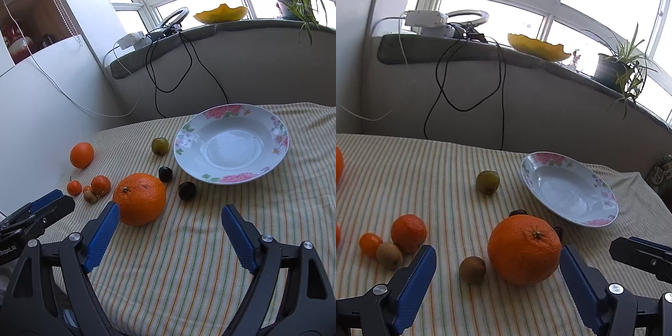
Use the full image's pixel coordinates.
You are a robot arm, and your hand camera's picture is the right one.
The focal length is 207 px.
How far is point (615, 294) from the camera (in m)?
0.07
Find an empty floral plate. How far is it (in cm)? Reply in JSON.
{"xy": [569, 188], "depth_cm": 35.0}
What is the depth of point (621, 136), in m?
0.65
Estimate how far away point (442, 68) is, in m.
0.42
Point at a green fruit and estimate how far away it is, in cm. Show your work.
Pixel: (488, 181)
Opposite edges: (475, 183), (499, 183)
Apparent size = 499 - 475 = 24 px
Real size ≈ 3.3 cm
Depth = focal length × real size / apparent size = 207 × 3.3 / 24 = 28.5 cm
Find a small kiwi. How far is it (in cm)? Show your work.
Pixel: (472, 269)
Opposite edges: (458, 270), (486, 270)
Apparent size = 486 - 458 = 28 px
Real size ≈ 2.5 cm
Depth = focal length × real size / apparent size = 207 × 2.5 / 28 = 18.5 cm
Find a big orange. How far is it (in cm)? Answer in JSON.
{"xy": [524, 248], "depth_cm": 17.1}
